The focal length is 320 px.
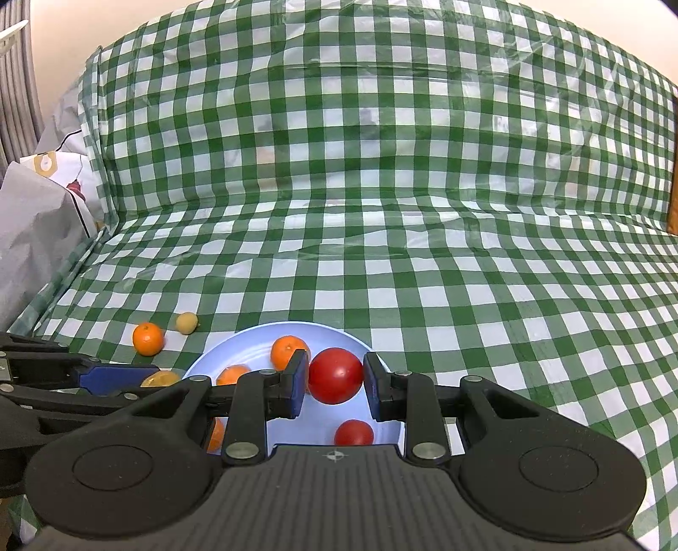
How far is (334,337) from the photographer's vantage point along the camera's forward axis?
297mm

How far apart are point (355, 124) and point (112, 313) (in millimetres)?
473

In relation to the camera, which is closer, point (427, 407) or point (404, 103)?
point (427, 407)

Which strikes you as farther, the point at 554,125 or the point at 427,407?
the point at 554,125

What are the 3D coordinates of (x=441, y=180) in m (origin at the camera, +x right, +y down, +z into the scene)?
(0.190, -0.185, 0.528)

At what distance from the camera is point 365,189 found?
1.778 feet

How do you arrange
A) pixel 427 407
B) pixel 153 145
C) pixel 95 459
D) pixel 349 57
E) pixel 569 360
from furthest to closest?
1. pixel 153 145
2. pixel 349 57
3. pixel 569 360
4. pixel 427 407
5. pixel 95 459

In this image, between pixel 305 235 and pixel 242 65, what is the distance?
324 mm

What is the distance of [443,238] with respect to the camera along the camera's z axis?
43.8 cm

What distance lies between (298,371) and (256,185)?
0.490m

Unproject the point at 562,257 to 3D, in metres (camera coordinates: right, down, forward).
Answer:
(0.359, -0.042, 0.409)

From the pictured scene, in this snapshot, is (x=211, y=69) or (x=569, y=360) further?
(x=211, y=69)

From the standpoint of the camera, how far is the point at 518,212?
1.650 feet

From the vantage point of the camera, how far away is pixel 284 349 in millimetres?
277

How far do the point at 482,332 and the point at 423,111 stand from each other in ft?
1.231

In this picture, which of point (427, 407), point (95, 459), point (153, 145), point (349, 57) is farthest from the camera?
point (153, 145)

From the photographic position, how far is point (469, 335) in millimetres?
318

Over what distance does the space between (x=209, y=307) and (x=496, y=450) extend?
36.5 cm

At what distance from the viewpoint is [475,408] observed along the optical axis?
0.072 meters

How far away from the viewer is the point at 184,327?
1.078ft

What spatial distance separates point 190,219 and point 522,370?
0.555 metres

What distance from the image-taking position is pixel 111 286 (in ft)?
1.278

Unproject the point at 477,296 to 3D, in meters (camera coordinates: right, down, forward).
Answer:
(0.169, 0.015, 0.353)
